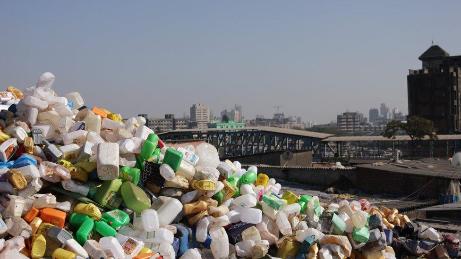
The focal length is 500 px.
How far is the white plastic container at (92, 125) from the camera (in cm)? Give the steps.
Edges: (93, 113), (93, 131)
Physical span ≈ 24.4 cm
Apparent span = 131 - 113 = 18 px
Depth = focal length · physical span / apparent span = 500 · 24.4 / 18 = 677.8 cm
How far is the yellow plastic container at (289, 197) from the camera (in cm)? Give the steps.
Edges: (283, 193), (297, 202)
Physical span ≈ 22.4 cm
Apparent span = √((297 - 283)² + (202 - 193)²) = 17 px
Depth = focal length · physical span / apparent span = 500 · 22.4 / 17 = 658.8 cm
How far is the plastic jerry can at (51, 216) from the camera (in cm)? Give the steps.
Edges: (39, 212), (65, 220)
Physical span ≈ 28.9 cm
Apparent span = √((65 - 39)² + (220 - 212)²) = 27 px
Depth = focal length · physical span / apparent span = 500 · 28.9 / 27 = 535.2 cm
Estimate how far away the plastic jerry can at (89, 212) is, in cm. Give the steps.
Edges: (74, 206), (101, 215)
Physical span ≈ 30.6 cm
Apparent span = √((101 - 74)² + (215 - 206)²) = 28 px
Depth = focal length · physical span / apparent span = 500 · 30.6 / 28 = 546.4 cm
